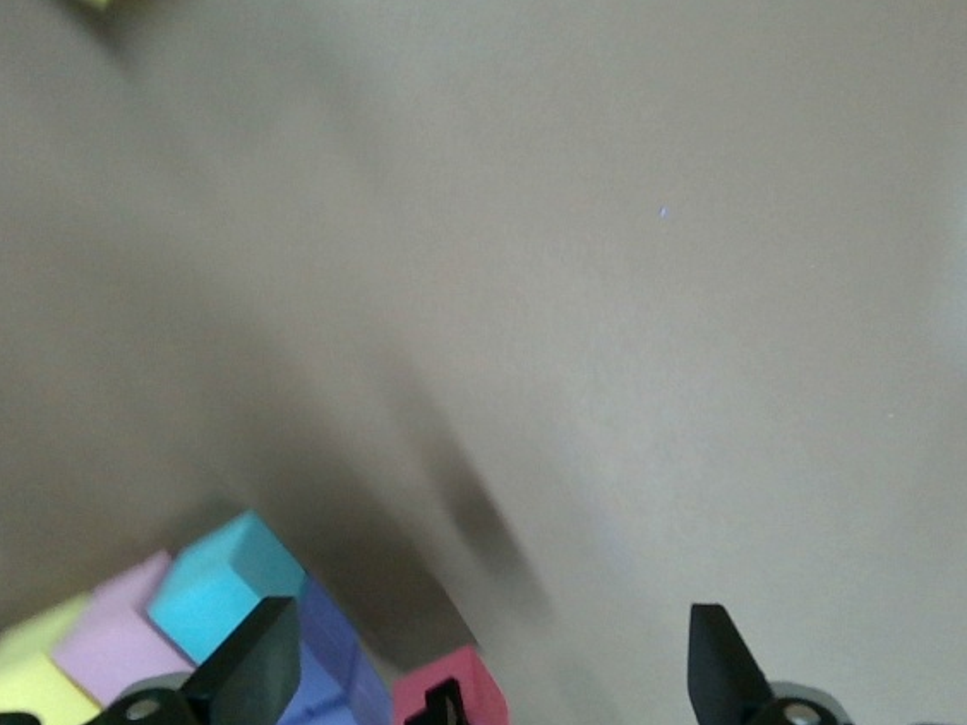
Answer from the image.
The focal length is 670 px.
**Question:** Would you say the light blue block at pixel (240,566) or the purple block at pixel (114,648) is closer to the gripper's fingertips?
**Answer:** the light blue block

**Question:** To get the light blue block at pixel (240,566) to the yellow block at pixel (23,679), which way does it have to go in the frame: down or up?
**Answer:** down

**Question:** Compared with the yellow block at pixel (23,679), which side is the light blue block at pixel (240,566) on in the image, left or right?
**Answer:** right

